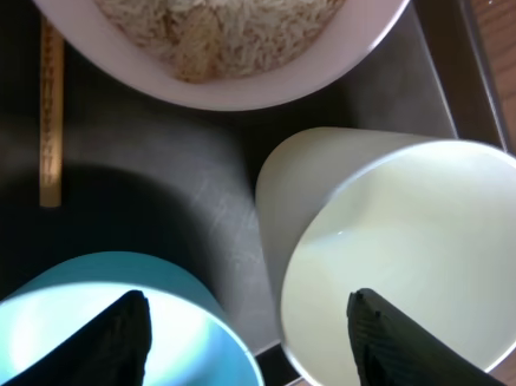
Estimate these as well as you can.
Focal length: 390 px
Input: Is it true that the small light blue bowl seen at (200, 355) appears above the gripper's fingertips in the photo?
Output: No.
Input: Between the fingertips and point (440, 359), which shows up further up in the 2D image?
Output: The fingertips.
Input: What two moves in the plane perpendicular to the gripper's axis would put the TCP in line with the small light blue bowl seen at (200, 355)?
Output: Left by 2.1 cm, then down by 8.5 cm.
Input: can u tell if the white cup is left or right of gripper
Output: Right.
